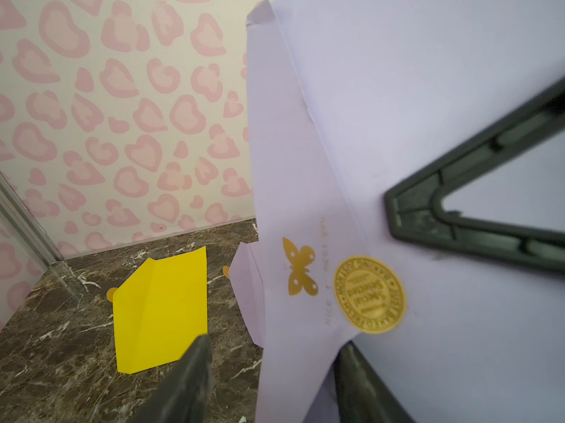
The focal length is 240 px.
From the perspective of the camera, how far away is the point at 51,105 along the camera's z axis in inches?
16.47

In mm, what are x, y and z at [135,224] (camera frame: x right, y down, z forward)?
(-363, 30, 572)

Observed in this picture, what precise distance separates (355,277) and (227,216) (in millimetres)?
561

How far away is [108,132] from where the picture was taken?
0.463 m

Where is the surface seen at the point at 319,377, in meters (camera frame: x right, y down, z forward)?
(0.013, 0.056, 0.087)

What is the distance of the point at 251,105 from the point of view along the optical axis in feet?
0.379

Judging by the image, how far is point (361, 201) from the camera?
0.288 ft

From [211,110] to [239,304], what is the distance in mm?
361

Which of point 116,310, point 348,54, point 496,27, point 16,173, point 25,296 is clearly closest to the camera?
point 496,27

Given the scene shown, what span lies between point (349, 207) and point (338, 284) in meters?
0.026

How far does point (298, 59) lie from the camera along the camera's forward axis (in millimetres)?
106

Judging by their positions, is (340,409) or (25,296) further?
(25,296)

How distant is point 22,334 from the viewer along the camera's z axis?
39.0cm

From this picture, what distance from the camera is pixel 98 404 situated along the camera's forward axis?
30.3cm

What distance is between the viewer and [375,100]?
3.55 inches

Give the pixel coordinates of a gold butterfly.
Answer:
(301, 267)

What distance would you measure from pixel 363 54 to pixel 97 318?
20.80 inches

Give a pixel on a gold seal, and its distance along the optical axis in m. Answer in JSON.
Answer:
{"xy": [368, 294], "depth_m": 0.082}

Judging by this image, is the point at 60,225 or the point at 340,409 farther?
the point at 60,225
